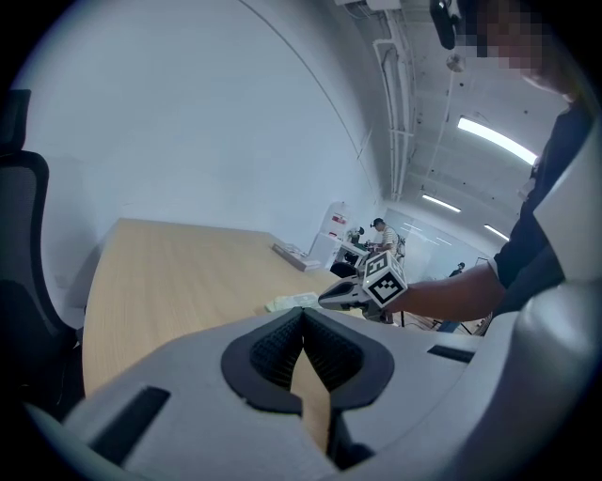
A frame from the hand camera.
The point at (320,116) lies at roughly 1058 mm from the camera.
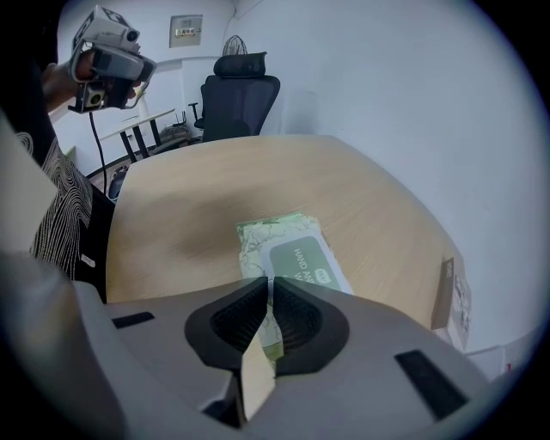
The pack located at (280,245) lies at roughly 126 mm from the camera.
